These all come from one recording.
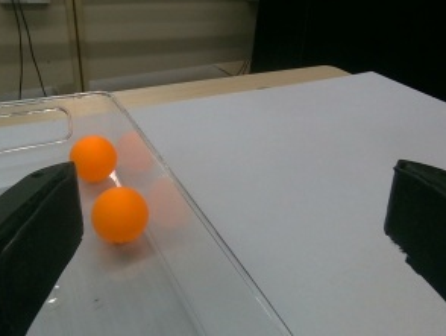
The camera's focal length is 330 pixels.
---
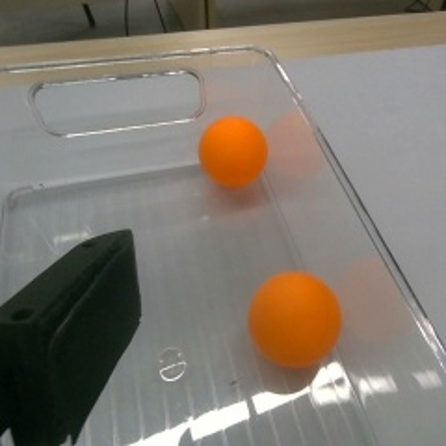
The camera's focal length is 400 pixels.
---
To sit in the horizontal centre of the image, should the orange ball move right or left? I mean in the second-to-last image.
right

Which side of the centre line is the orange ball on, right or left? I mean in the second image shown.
right

